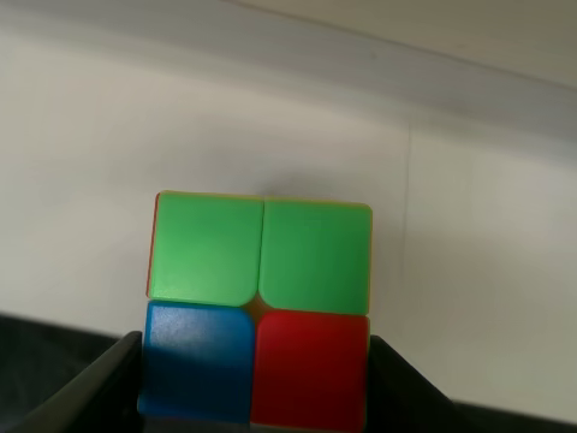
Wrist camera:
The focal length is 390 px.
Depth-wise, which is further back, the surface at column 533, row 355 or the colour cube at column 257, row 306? surface at column 533, row 355
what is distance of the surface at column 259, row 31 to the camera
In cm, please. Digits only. 23.7
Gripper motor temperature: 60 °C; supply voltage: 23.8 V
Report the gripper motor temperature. The gripper motor temperature is 60 °C.
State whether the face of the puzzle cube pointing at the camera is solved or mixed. Mixed, not solved
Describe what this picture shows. A 2x2 puzzle cube with two green, one blue and one red square facing the camera sits between dark gripper fingers in front of a plain whitish surface.
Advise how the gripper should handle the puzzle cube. Hold it squarely by two opposite sides with gentle, even pressure so its layers don't twist.
